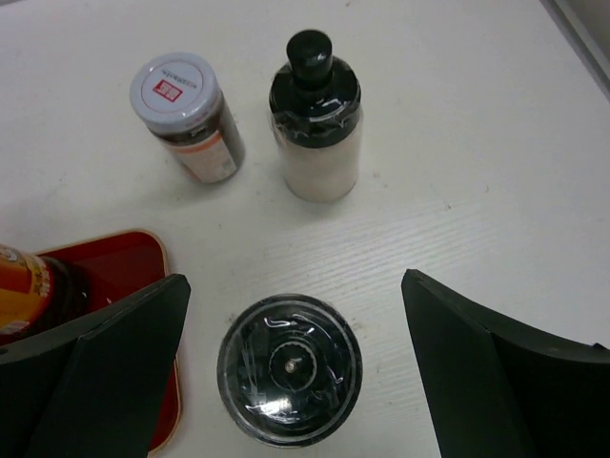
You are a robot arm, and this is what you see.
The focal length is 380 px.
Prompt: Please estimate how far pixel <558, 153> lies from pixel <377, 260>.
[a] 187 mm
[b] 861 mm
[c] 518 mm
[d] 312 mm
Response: a

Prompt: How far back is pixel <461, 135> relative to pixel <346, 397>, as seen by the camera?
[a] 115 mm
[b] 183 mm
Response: b

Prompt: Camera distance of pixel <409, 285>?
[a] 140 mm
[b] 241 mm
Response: a

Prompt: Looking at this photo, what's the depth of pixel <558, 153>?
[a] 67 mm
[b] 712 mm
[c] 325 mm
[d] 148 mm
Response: c

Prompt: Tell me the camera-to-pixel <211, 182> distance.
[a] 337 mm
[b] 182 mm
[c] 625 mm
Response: a

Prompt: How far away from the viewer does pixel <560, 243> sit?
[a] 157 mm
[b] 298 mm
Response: b

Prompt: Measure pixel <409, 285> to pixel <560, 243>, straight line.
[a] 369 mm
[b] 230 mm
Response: b

